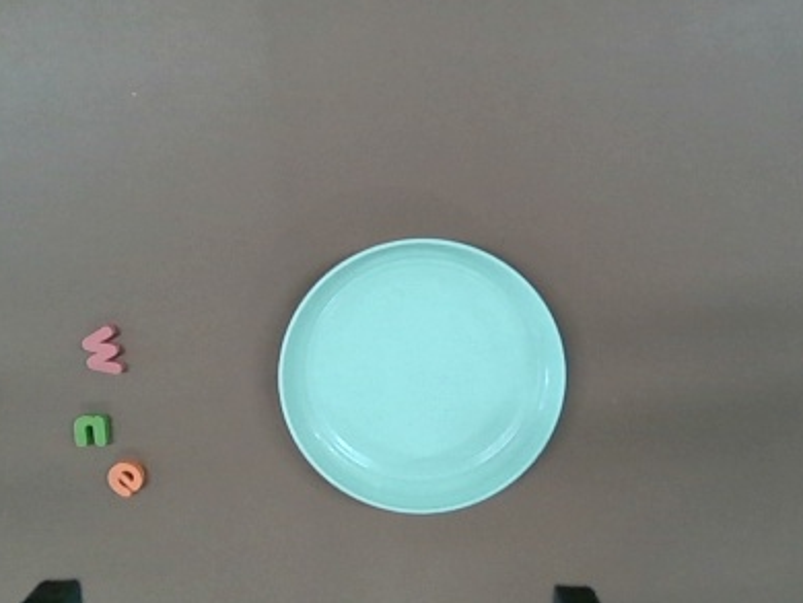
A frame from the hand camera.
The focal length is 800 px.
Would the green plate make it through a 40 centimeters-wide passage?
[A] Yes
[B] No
A
